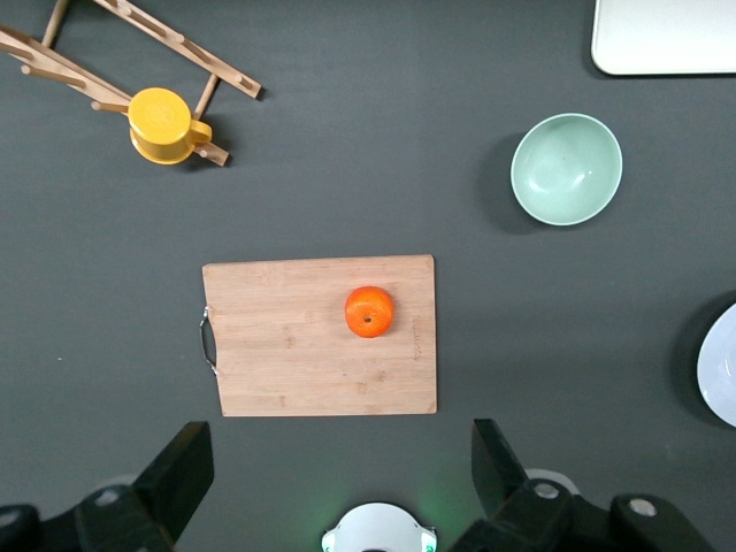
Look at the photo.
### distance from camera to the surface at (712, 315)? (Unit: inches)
24.8 inches

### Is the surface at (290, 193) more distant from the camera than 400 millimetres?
yes

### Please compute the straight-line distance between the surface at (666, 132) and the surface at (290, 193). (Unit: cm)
50.9 centimetres

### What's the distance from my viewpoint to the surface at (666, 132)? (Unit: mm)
582 millimetres

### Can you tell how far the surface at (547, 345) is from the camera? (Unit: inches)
25.6 inches

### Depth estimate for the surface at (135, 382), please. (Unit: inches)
27.4 inches

